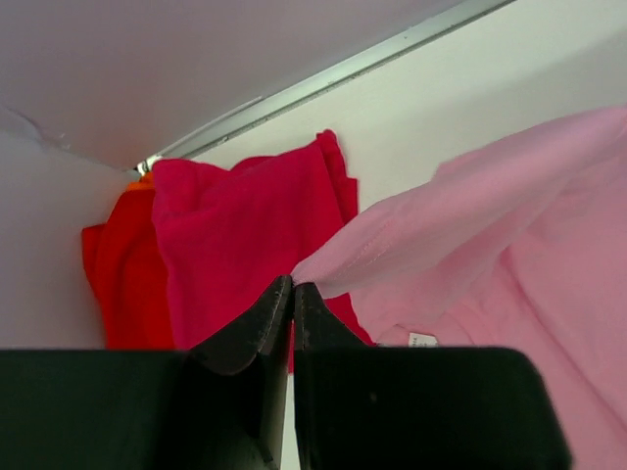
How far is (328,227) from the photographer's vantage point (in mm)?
400

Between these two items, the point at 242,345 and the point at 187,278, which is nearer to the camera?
the point at 242,345

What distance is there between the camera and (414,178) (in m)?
0.424

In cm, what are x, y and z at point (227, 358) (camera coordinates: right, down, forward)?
(-1.6, 2.2, 7.3)

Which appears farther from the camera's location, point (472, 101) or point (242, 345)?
point (472, 101)

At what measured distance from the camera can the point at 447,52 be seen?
16.56 inches

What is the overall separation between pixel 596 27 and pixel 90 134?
546 millimetres

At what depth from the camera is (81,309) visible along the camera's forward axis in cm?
38.4

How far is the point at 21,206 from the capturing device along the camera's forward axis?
1.183ft

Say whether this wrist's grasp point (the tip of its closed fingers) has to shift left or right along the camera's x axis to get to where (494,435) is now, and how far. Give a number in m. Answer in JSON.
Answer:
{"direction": "right", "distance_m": 0.021}

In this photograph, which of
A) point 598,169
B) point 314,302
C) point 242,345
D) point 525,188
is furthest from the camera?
point 598,169

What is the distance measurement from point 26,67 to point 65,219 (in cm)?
15.6

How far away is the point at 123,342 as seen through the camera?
38.6 cm

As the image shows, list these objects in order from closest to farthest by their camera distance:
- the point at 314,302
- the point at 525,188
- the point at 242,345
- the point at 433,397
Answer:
1. the point at 433,397
2. the point at 242,345
3. the point at 314,302
4. the point at 525,188

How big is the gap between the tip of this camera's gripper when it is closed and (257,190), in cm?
21.1

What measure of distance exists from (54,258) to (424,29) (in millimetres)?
466

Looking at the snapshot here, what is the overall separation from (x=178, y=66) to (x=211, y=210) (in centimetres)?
16.2

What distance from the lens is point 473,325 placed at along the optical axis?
0.347 m

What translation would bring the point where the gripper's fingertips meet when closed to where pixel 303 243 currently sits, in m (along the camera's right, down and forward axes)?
(-0.001, -0.015, 0.239)

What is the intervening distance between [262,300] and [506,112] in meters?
0.393

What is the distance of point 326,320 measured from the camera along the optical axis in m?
0.098

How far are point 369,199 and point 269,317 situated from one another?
1.156 ft

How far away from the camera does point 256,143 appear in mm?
482

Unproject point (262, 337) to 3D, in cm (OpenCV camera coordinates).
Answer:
(-1.1, 2.2, 8.7)

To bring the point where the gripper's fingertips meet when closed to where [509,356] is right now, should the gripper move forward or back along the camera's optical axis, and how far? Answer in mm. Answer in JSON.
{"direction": "back", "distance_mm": 113}

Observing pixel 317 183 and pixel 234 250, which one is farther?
pixel 317 183

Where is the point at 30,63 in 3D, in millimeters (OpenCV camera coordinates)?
(-225, -144, 306)
